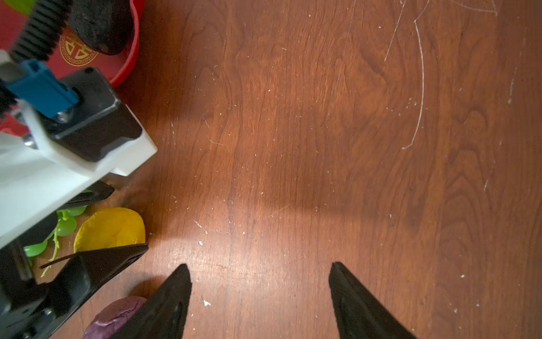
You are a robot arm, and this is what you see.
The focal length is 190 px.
Which half of the picture would contain the lemon, right or left, after a flip that keeps the top and bottom edges where they are? Return JSON. Answer: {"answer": "right"}
Suppose you tipped the photo onto its side so its top edge faced right. Which of the lemon or the purple fruit at (119, 311) would sit nearer the left edge? Return JSON. Answer: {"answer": "the purple fruit"}
